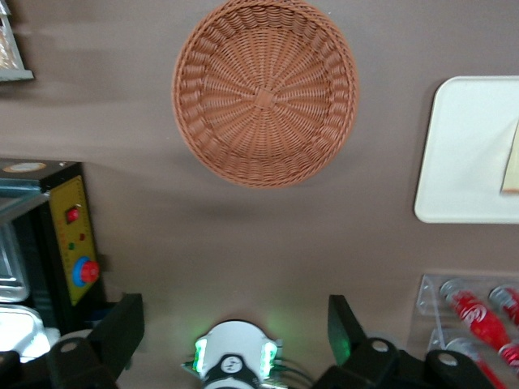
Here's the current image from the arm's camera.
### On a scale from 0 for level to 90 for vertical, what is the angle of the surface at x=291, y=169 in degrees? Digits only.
52

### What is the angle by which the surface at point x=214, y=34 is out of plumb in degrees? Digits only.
35

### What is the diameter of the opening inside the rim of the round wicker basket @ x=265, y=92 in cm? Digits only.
27

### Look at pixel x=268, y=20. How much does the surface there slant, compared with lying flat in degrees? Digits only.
57

